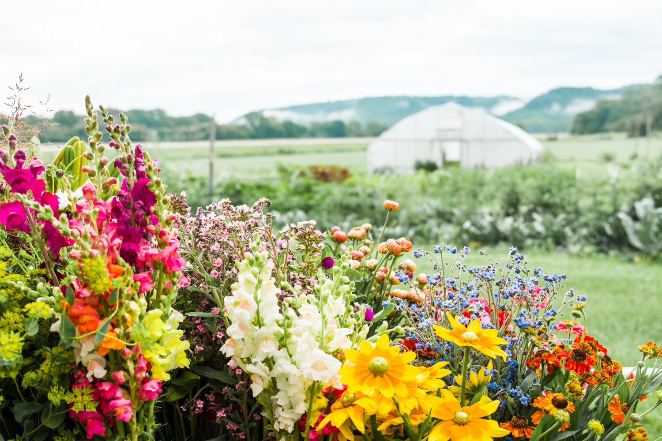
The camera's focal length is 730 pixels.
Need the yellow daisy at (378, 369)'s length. 97 mm.
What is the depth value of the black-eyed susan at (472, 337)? 920 mm.
